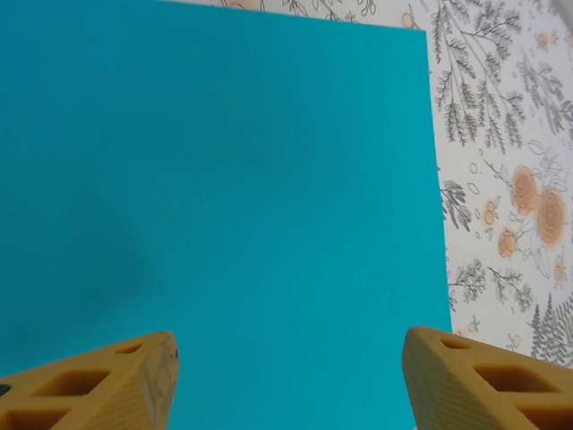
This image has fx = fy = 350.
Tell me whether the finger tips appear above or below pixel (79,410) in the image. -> above
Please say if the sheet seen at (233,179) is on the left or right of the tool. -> left
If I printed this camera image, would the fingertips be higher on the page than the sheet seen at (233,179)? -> no
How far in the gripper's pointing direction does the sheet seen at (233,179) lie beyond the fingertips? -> about 0.046 m
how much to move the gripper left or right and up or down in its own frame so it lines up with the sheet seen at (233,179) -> left: 0.019 m and up: 0.030 m
